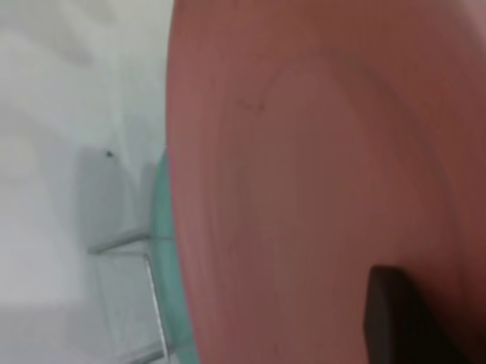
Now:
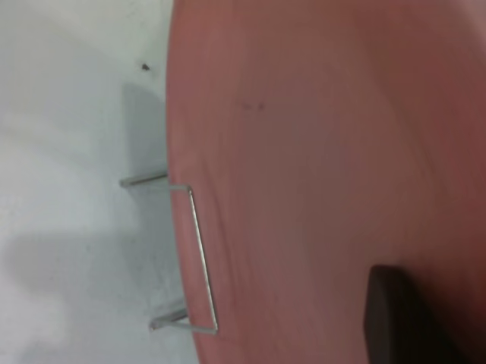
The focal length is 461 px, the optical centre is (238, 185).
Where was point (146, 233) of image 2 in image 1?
[112, 292]
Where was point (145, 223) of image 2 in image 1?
[111, 283]
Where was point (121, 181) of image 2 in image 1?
[88, 249]
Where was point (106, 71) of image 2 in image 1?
[77, 158]
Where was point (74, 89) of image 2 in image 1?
[50, 175]
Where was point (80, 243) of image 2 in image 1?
[56, 304]
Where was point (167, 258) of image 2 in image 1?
[131, 313]
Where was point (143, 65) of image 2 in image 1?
[108, 152]
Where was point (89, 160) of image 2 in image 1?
[63, 232]
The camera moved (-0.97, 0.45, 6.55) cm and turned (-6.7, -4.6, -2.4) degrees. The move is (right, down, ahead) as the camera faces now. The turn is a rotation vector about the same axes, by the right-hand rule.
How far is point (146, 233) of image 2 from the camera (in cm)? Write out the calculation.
Match in image 1: (112, 292)
Lens distortion: small
Without the rotation = (112, 292) rotated by (6.7, 4.6, 2.4) degrees = (150, 231)
Shift in x = 150 − 146 = 4 px, too small to triangulate
Depth by eye ≈ 28.2 cm
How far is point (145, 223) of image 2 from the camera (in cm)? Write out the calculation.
Match in image 1: (111, 283)
Lens distortion: small
Without the rotation = (111, 283) rotated by (6.7, 4.6, 2.4) degrees = (149, 222)
Shift in x = 149 − 145 = 4 px, too small to triangulate
Depth by eye ≈ 28.2 cm
